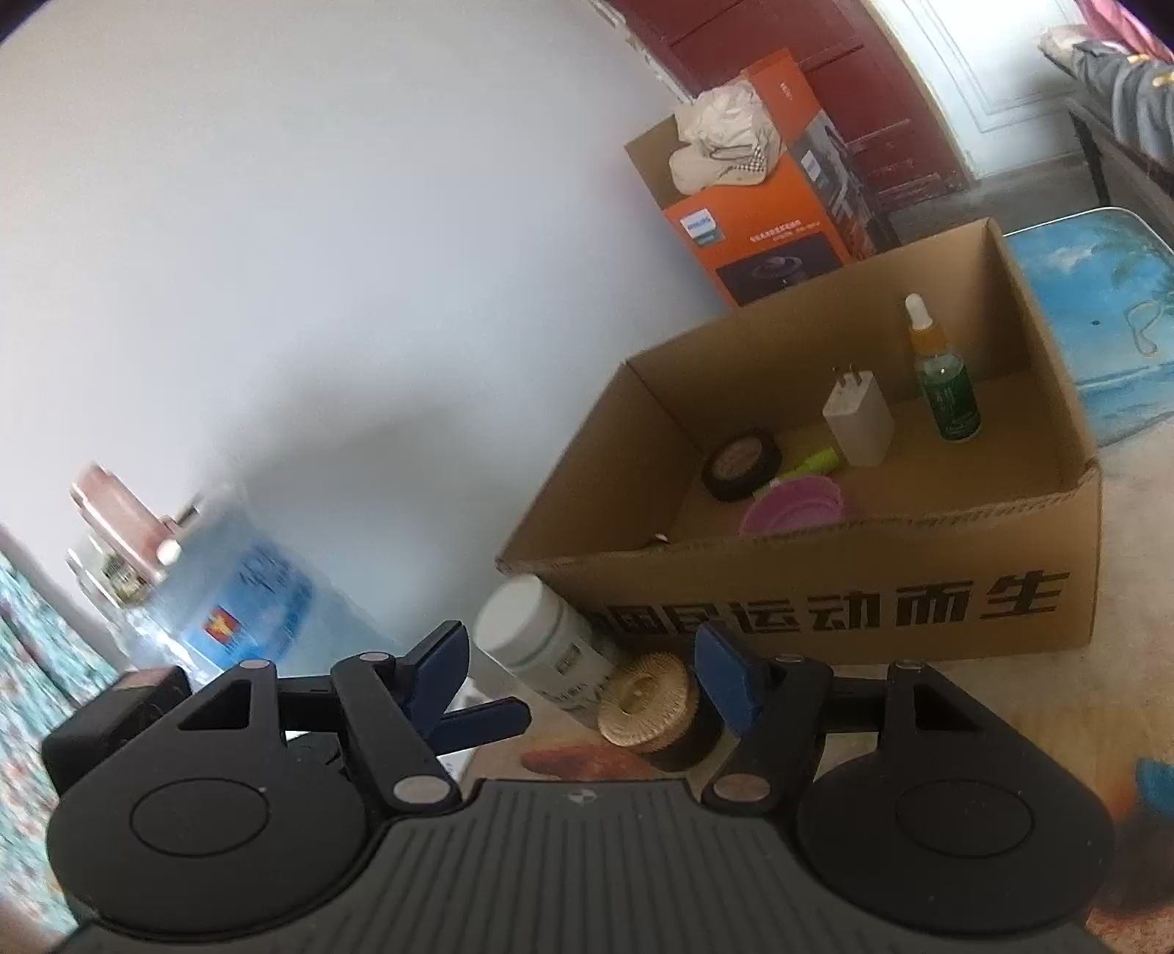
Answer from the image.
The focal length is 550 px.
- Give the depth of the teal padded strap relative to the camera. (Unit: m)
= Not in view
- Find the white charger and give the pixel.
= (859, 423)
- Locate a green dropper bottle and estimate the distance from the camera (m).
= (947, 382), 0.252 metres
